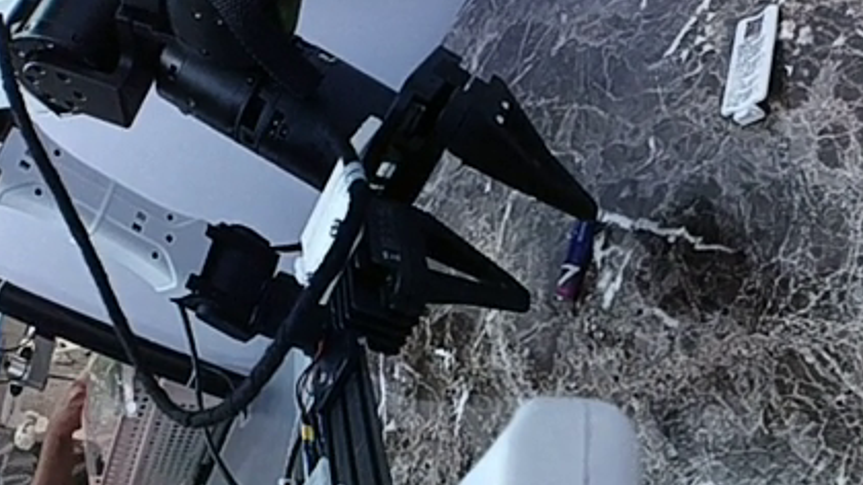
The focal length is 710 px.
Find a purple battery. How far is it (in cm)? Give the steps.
Position in the image: (580, 243)
Edges: (565, 300), (588, 221)
Span in pixels = √((588 - 565)² + (300 - 221)²) = 82 px
Actual span ≈ 3.9 cm
Distance = focal length · actual span / span in pixels = 710 · 3.9 / 82 = 33.8 cm
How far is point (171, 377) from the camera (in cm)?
82.5
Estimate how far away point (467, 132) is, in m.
0.28
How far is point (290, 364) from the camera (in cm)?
72.7
